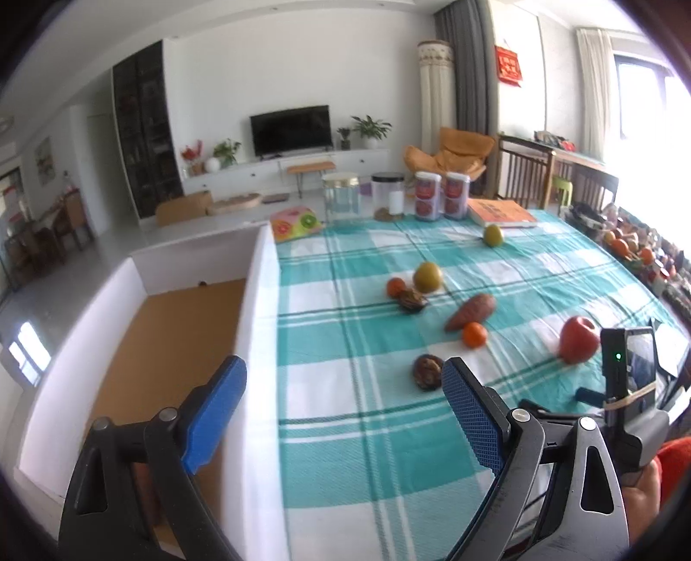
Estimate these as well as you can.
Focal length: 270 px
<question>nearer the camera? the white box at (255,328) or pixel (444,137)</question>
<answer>The white box at (255,328).</answer>
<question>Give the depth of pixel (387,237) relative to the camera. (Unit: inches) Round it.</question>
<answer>The depth is 23 in.</answer>
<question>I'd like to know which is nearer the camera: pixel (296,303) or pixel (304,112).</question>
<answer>Pixel (296,303), I think.</answer>
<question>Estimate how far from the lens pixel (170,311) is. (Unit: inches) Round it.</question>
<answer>16 in.</answer>
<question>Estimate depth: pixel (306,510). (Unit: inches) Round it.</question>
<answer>Roughly 7 in from the viewpoint.</answer>
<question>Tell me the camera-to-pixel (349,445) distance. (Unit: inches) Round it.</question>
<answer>Looks like 9 in.</answer>
